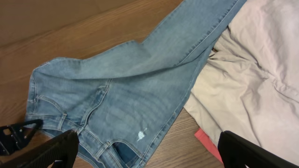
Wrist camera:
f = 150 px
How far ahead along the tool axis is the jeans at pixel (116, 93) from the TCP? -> 33.4 centimeters.
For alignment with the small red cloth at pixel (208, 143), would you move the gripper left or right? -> Right for the small red cloth at pixel (208, 143).
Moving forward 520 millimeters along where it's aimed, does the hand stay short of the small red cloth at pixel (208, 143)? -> No
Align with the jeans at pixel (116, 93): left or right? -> The answer is left.
